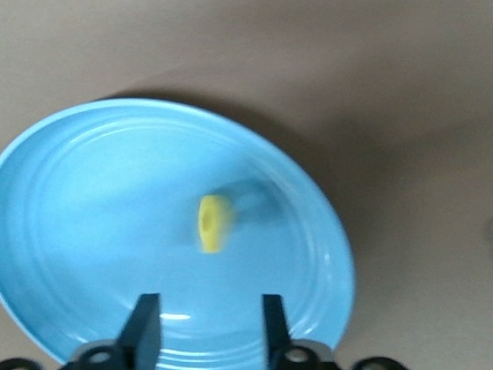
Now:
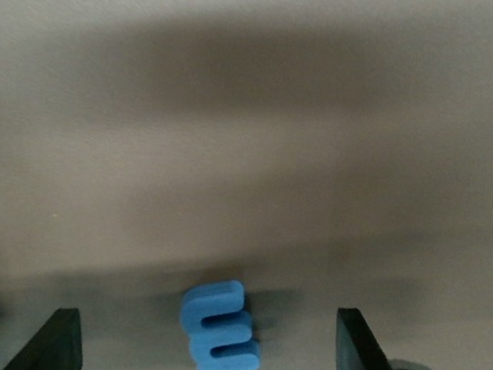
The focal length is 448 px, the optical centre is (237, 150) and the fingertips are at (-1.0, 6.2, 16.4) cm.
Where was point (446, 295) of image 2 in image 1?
out of view
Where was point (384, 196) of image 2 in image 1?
out of view
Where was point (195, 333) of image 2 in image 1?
out of view
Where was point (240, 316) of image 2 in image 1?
out of view
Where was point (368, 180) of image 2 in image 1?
out of view
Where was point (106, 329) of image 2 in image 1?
[447, 251]
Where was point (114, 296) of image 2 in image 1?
[451, 226]
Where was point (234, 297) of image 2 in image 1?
out of view
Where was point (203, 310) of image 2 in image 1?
out of view
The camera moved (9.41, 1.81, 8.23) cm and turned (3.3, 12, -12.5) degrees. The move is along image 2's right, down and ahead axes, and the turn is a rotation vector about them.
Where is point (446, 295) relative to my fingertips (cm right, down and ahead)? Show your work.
Same point in image 1: out of view, so can't triangulate
Depth: about 16.0 cm
Right of the camera = (x - centre x) * depth / focal length = (446 - 237) * 16.0 / 448 = 7.5 cm
Down from the camera = (y - centre y) * depth / focal length = (295 - 150) * 16.0 / 448 = 5.2 cm
From the fingertips = (right, down, depth) - fingertips = (7.5, 5.2, 16.0) - (-1.0, 6.2, 16.4) = (8.5, -1.0, -0.4) cm
Is that point where the fingertips would close? no
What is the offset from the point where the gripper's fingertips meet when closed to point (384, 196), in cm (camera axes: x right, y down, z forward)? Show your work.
Same point in image 1: out of view, so can't triangulate
Depth: about 14.9 cm
Right of the camera = (x - centre x) * depth / focal length = (384 - 237) * 14.9 / 448 = 4.9 cm
Down from the camera = (y - centre y) * depth / focal length = (196 - 150) * 14.9 / 448 = 1.5 cm
From the fingertips = (right, down, depth) - fingertips = (4.9, 1.5, 14.9) - (-1.0, 6.2, 16.4) = (5.9, -4.7, -1.5) cm
Is that point where the fingertips would close? no
